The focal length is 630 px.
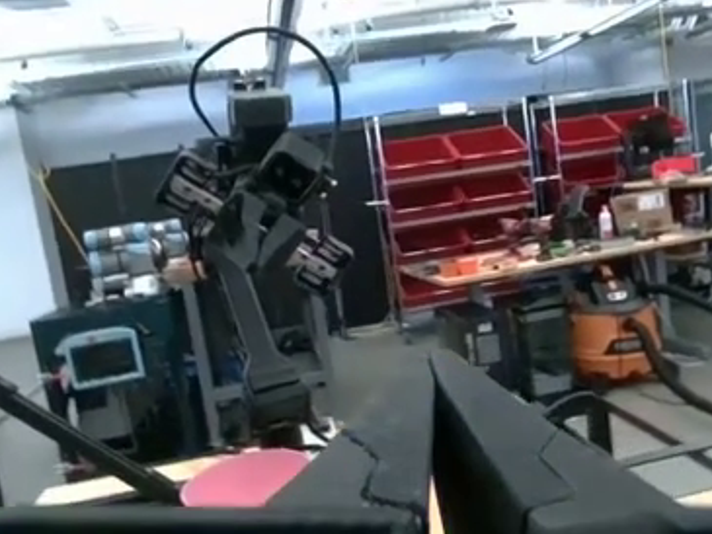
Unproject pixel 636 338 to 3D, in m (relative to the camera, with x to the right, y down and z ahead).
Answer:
(1.448, 0.367, 3.226)

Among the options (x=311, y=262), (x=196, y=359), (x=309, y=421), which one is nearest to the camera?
(x=311, y=262)

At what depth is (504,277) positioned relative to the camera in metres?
3.224

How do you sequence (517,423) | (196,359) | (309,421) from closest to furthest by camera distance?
(517,423) → (309,421) → (196,359)

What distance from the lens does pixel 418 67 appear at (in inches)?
203.99

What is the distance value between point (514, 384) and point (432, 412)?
3276 millimetres

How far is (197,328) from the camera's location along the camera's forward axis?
2.837m

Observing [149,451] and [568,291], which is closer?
[149,451]

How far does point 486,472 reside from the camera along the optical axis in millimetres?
70

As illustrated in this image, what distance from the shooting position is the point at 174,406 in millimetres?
2944

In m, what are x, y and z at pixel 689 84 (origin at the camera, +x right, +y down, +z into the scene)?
(2.695, -1.473, 5.045)

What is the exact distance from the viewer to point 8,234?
15.642 ft

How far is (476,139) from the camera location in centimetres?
479.0

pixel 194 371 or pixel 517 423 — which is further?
pixel 194 371

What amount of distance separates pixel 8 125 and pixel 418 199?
3.135 meters

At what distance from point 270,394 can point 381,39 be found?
4.707 metres

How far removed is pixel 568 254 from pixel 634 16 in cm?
293.7

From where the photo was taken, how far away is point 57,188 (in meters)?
4.491

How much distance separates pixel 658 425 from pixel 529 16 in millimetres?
3646

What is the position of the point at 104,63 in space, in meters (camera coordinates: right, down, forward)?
(-1.889, -1.532, 4.743)

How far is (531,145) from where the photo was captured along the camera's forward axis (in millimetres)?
4872

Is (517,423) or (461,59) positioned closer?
(517,423)

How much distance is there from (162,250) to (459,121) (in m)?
2.840
